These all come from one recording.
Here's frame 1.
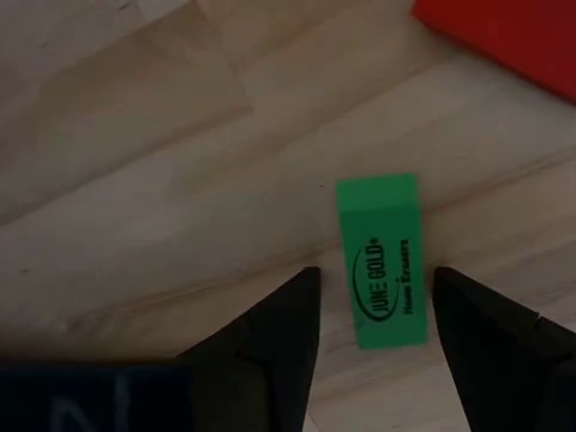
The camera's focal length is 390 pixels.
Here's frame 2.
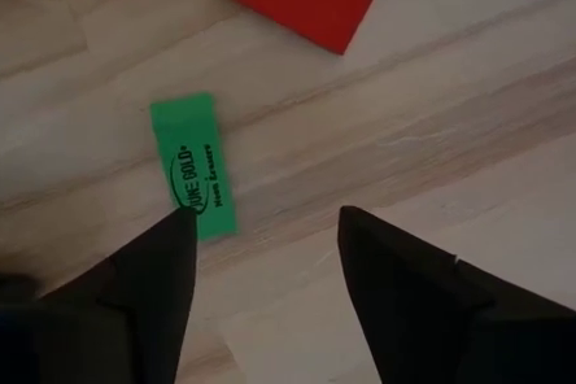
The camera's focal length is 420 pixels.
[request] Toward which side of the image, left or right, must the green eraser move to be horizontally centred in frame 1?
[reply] Left.
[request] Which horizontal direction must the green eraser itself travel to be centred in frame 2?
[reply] Right.
